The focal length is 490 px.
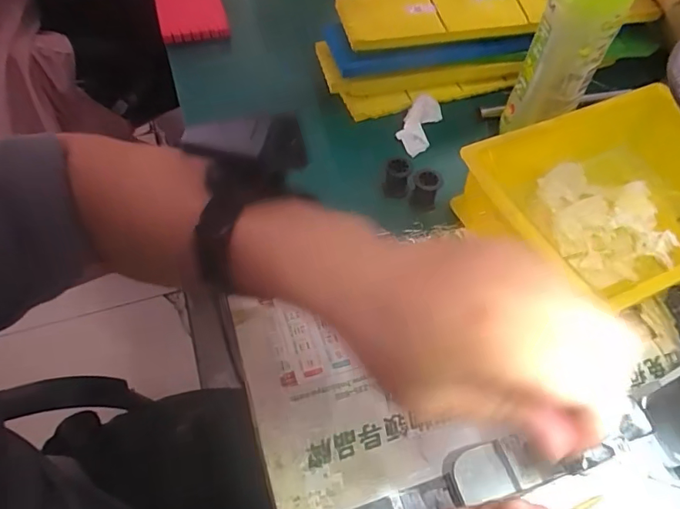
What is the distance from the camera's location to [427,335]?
192mm

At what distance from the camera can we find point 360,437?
357 millimetres

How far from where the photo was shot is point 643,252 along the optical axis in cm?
43.8

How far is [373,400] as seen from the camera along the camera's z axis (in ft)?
1.22

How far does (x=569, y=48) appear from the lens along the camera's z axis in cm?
41.9

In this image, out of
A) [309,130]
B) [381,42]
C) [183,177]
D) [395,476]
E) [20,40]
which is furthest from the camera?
[20,40]

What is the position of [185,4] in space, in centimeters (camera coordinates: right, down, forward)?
(-19.0, -30.8, 61.1)

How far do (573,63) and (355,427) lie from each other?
35.6cm

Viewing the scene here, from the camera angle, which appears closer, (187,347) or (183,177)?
(183,177)

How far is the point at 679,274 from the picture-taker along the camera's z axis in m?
0.35

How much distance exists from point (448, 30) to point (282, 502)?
457 mm

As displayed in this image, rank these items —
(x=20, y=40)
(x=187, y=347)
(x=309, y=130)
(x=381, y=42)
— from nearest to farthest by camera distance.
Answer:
(x=381, y=42)
(x=309, y=130)
(x=20, y=40)
(x=187, y=347)

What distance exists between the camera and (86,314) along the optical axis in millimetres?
1207

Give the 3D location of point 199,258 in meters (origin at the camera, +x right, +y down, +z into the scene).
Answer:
(-0.091, 0.003, 0.319)

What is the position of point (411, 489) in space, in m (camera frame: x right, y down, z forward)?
(0.049, 0.161, 0.337)

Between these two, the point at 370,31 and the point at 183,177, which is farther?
the point at 370,31

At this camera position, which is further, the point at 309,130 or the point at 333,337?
the point at 309,130

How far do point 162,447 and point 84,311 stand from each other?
2.657 ft

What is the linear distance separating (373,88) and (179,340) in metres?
0.84

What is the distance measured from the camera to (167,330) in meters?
1.20

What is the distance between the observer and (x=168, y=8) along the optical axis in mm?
617

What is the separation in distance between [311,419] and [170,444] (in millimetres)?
249

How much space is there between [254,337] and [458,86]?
0.37 metres
